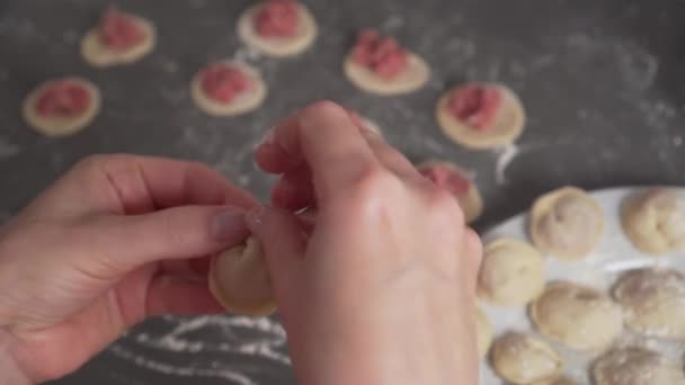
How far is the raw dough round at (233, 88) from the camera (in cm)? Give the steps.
Edges: (190, 88), (266, 88)
True size ≈ 4.6 cm
Size in the image = 266 − 190 = 76 px
Focal length ≈ 1480 px
Depth = focal length × true size / size in the image = 1480 × 4.6 / 76 = 89.6 cm
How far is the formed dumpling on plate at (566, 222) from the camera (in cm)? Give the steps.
Edges: (528, 222), (603, 222)
True size ≈ 4.2 cm
Size in the image = 603 − 528 = 75 px
Depth = focal length × true size / size in the image = 1480 × 4.2 / 75 = 82.9 cm
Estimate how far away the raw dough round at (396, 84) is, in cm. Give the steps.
Edges: (346, 76), (430, 70)
True size ≈ 5.2 cm
Size in the image = √((430 − 346)² + (76 − 70)²) = 84 px
Depth = focal length × true size / size in the image = 1480 × 5.2 / 84 = 91.6 cm
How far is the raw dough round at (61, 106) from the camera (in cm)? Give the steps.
Edges: (21, 105), (100, 105)
True size ≈ 4.7 cm
Size in the image = 100 − 21 = 79 px
Depth = focal length × true size / size in the image = 1480 × 4.7 / 79 = 88.1 cm
